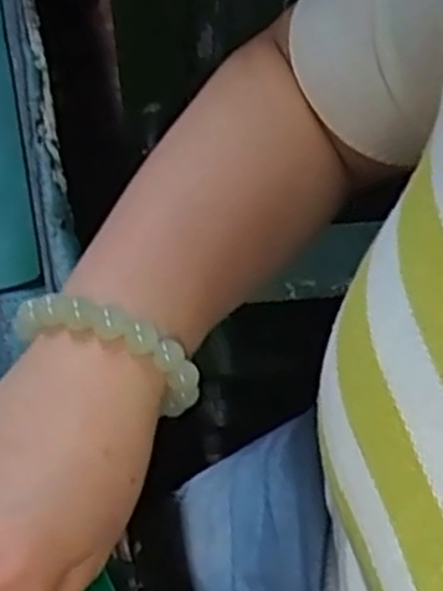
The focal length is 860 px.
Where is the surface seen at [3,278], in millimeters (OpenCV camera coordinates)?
(-114, -9, 449)

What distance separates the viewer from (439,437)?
23.6 cm

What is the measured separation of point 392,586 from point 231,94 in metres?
0.225

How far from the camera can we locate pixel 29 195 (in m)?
0.491

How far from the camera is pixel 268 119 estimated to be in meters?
0.362

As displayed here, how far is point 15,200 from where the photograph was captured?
1.603ft

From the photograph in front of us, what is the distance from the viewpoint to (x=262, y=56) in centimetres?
39.1

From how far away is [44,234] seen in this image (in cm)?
47.0

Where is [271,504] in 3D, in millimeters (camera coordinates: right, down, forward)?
(32, 132, 541)

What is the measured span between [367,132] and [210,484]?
324mm

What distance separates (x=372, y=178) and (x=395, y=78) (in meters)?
0.090

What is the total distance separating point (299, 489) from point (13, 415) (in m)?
0.289

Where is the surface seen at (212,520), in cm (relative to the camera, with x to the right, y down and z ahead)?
(-0.6, 15.2, 57.8)

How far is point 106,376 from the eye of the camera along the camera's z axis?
0.291 m

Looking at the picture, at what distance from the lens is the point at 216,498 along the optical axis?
1.936ft

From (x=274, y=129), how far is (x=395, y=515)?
0.176 meters

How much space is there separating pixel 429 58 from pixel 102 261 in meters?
0.140

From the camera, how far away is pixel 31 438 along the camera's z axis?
284mm
